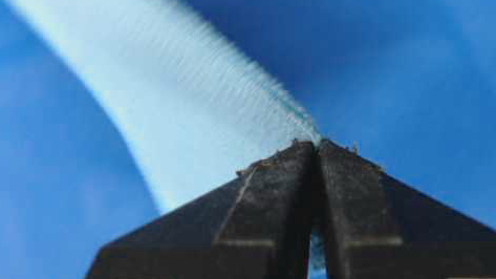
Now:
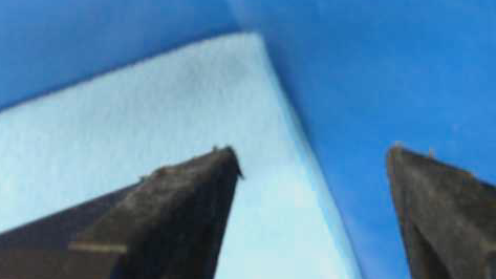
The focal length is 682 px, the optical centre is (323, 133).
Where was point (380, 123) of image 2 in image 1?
out of view
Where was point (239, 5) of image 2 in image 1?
out of view
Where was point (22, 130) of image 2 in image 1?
out of view
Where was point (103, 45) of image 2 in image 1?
out of view
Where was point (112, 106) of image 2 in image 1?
out of view
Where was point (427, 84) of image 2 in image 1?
out of view
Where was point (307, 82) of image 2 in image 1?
out of view
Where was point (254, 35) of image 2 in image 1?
out of view
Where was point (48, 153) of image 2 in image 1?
out of view
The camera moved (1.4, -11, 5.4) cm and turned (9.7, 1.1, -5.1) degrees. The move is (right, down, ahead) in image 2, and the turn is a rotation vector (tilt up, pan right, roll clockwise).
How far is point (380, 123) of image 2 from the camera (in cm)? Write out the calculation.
Match in image 1: out of view, so can't triangulate
Estimated depth: about 29.7 cm
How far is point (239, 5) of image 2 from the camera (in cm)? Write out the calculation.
Match in image 1: out of view, so can't triangulate
Estimated depth: about 30.1 cm
